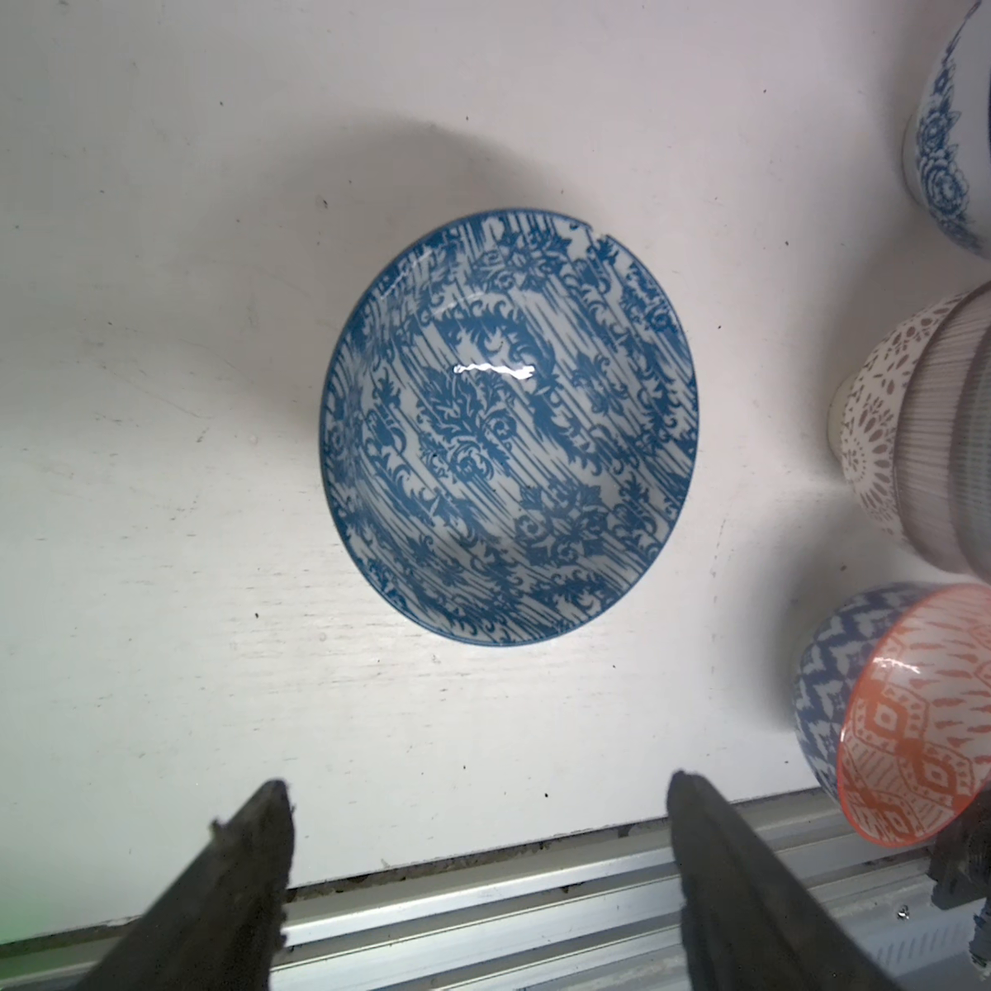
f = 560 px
1. Calculate the tool-frame translation, excluding approach, that aligns the gripper with the blue-and-white scroll-patterned ceramic bowl at pixel (507, 428). Report lengths in meters. Leave out the unit. Count right and down as positive.
(+0.007, -0.013)
2. Tell me the distance from the viewpoint to the blue-and-white scroll-patterned ceramic bowl at pixel (507, 428). Report lengths in meters. Leave out the unit.
0.209
